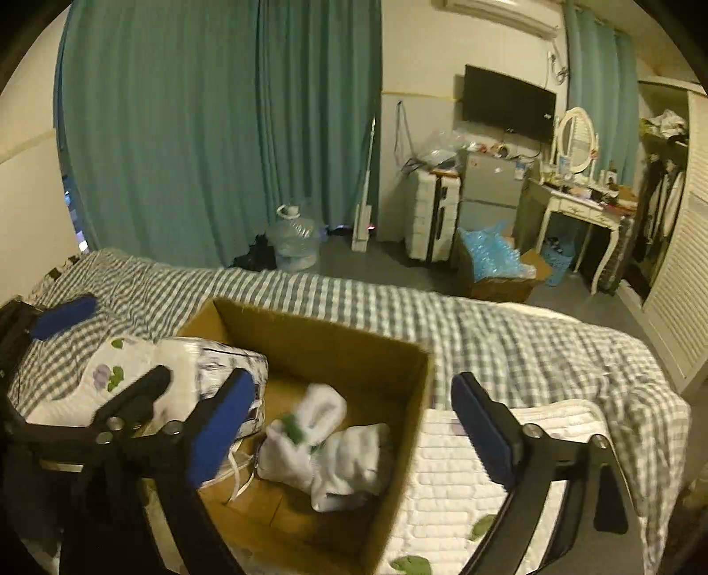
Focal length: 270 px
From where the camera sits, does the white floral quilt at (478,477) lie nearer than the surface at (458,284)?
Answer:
yes
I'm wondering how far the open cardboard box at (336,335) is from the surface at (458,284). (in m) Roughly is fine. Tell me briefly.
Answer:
~1.5 m
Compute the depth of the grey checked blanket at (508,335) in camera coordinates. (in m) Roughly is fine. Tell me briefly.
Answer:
Estimated at 0.4 m.
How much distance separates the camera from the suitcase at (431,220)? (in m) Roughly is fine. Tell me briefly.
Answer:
1.6 m.
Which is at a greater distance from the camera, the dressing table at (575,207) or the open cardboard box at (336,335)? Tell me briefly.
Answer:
The dressing table is farther.
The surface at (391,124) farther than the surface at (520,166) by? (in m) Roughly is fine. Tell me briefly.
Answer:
It's 0.3 m deeper.
